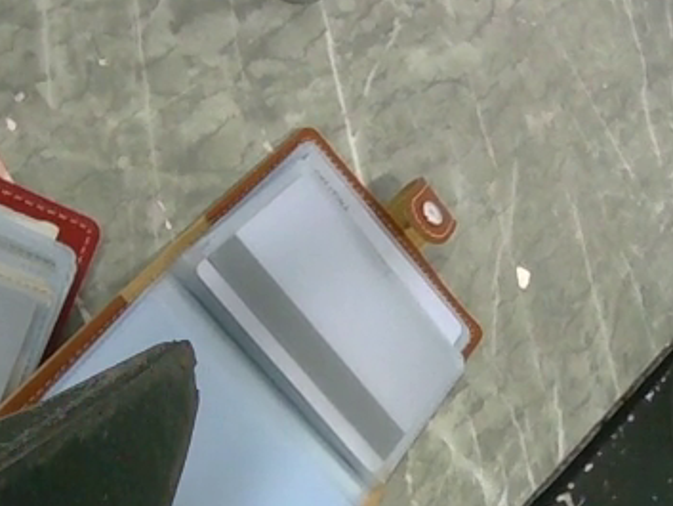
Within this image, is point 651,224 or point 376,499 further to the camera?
point 651,224

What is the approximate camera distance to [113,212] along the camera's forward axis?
254 millimetres

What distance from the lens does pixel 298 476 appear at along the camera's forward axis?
24.5 centimetres

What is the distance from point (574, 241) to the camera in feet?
1.232

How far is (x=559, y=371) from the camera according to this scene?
34.4cm

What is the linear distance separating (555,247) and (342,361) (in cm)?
14.6

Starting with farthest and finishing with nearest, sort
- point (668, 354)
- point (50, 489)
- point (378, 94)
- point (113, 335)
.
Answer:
point (668, 354)
point (378, 94)
point (113, 335)
point (50, 489)

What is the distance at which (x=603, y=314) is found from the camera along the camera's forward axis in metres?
0.372

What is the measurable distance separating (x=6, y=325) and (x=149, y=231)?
59 millimetres

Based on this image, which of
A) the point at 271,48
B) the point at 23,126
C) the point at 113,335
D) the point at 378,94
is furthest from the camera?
the point at 378,94

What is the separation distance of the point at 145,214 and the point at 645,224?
268mm

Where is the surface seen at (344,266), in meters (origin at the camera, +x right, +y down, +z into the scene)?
(0.004, 0.005, 0.277)

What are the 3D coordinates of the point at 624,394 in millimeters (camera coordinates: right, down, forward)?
(136, 67, 371)

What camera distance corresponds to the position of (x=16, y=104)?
9.74 inches

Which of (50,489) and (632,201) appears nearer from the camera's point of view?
(50,489)

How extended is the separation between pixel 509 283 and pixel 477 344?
0.118ft

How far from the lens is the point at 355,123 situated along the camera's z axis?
0.318m

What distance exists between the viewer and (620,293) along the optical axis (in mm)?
386

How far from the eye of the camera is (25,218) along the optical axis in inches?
9.00

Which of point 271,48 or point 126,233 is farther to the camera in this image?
point 271,48

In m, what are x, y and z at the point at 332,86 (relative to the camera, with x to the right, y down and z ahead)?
(0.000, -0.063, 0.317)

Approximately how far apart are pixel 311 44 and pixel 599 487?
0.216m

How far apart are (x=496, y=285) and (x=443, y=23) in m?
0.120
